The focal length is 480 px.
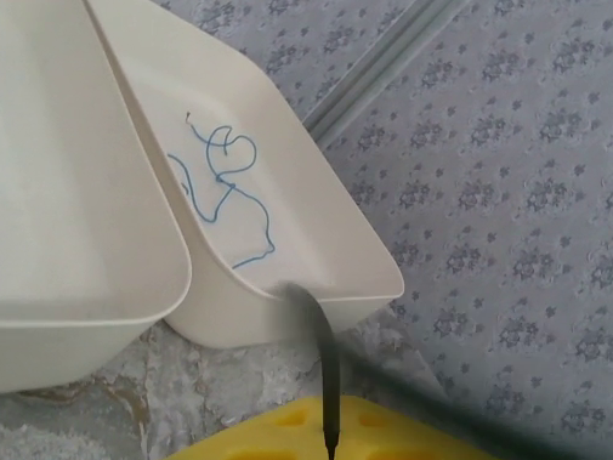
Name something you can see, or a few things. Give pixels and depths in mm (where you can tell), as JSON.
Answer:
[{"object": "blue cable", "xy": [228, 182]}, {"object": "black cable", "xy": [327, 342]}, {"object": "white tray", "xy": [305, 185], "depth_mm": 549}]

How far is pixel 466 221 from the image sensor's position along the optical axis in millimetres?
628

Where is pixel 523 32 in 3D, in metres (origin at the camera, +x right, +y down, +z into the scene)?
(0.281, -0.256, 0.610)

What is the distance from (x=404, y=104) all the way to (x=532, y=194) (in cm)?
22.7

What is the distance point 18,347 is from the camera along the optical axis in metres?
0.182

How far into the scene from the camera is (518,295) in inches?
22.83

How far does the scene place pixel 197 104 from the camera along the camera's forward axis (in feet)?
1.882

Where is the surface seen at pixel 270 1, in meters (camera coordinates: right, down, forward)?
(-0.042, -0.263, 0.557)

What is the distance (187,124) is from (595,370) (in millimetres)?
533

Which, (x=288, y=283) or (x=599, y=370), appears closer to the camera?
(x=288, y=283)

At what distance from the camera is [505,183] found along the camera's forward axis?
605 millimetres

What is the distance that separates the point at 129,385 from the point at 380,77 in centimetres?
58.5

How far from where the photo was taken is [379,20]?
0.663 metres

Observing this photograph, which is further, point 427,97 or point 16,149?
point 427,97

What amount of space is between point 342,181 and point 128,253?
500 mm

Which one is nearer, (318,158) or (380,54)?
(318,158)

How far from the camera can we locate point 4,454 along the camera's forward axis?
0.681 feet

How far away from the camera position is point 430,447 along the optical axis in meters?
0.069
